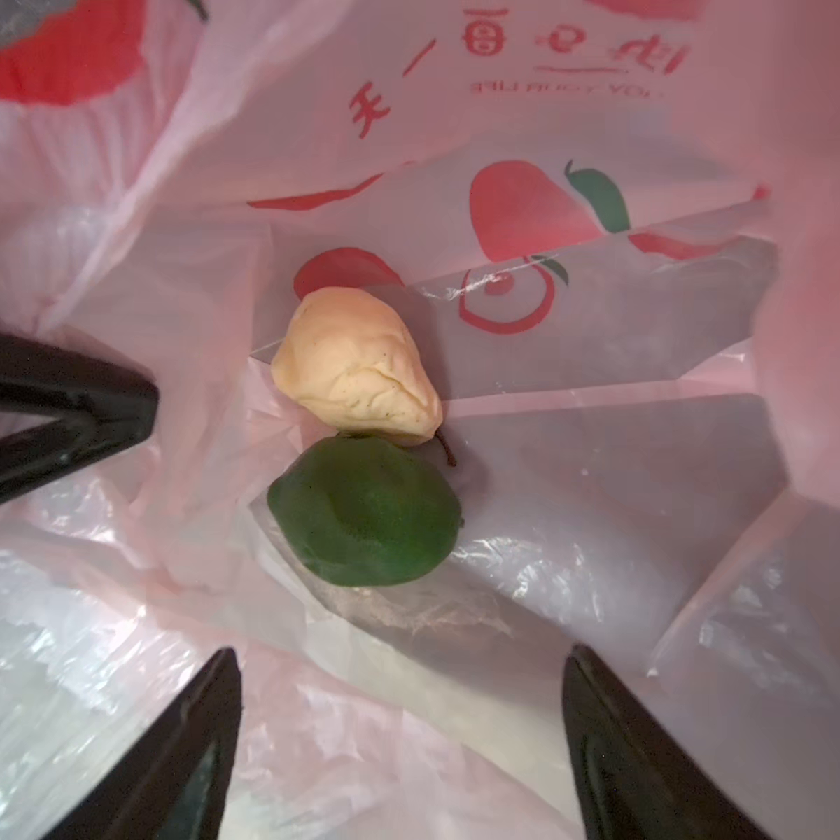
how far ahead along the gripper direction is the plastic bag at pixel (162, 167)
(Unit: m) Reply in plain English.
Measured along the approach axis, the fingertips are short of the plastic bag at pixel (162, 167) by 0.015 metres.
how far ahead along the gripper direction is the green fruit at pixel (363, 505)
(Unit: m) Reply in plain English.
Measured along the approach axis, the fingertips are short of the green fruit at pixel (363, 505) by 0.098 metres.
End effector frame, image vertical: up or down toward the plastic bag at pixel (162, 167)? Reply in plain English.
Going by the hand-eye camera, the hand must shift toward the plastic bag at pixel (162, 167) up.
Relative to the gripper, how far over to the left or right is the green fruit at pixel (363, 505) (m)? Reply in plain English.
For the fingers to line up with the green fruit at pixel (363, 505), the hand should shift 0.011 metres to the left.
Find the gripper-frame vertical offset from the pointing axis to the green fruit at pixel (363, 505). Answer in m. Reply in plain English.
In the end effector's frame, the vertical correction needed to align with the green fruit at pixel (363, 505) is 0.035 metres down.
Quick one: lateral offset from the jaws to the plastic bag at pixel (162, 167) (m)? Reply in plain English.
The left/right displacement of the plastic bag at pixel (162, 167) relative to the tool tip is 0.033 metres to the left.
